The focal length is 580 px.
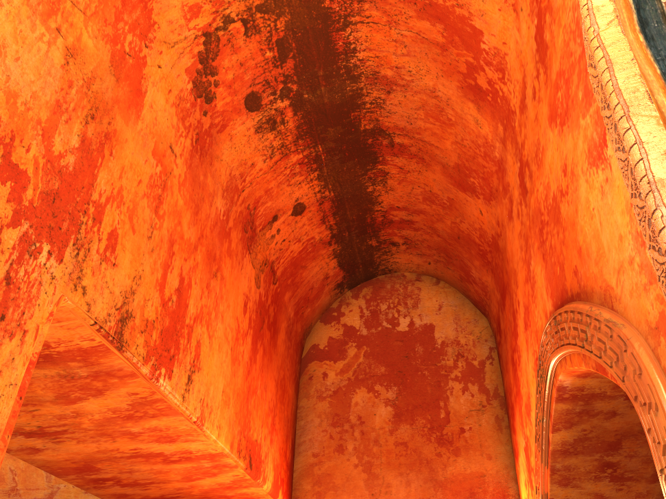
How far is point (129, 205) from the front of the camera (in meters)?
3.08

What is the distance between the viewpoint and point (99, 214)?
2.82m

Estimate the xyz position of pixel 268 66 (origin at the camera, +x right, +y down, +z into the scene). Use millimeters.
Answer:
(-435, -1259, 4331)

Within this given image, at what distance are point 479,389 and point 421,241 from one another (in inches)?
65.3

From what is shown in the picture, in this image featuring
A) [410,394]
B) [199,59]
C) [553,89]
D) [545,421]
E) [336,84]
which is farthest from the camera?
[410,394]

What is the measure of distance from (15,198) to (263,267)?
287cm

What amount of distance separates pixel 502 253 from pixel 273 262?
1991 mm

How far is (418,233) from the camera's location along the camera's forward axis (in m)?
6.03

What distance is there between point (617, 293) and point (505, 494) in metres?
3.72

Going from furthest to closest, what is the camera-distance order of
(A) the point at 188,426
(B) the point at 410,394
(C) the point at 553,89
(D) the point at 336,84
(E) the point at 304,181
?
1. (B) the point at 410,394
2. (E) the point at 304,181
3. (D) the point at 336,84
4. (A) the point at 188,426
5. (C) the point at 553,89

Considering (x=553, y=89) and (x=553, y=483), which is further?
(x=553, y=483)

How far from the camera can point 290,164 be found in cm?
499

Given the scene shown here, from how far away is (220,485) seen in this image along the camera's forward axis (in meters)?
4.54

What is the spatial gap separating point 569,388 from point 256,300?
2.68 m

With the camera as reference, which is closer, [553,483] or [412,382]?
[553,483]

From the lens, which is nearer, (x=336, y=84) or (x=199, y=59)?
(x=199, y=59)

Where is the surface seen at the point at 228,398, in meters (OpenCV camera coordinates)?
(-0.66, 1.00, 4.09)

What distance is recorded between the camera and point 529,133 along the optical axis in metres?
3.35

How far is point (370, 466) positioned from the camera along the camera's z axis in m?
5.40

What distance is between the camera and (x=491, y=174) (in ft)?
14.7

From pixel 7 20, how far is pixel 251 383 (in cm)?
289

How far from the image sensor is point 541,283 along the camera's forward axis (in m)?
3.28

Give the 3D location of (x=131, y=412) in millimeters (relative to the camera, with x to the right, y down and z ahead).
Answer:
(-1036, 880, 3413)
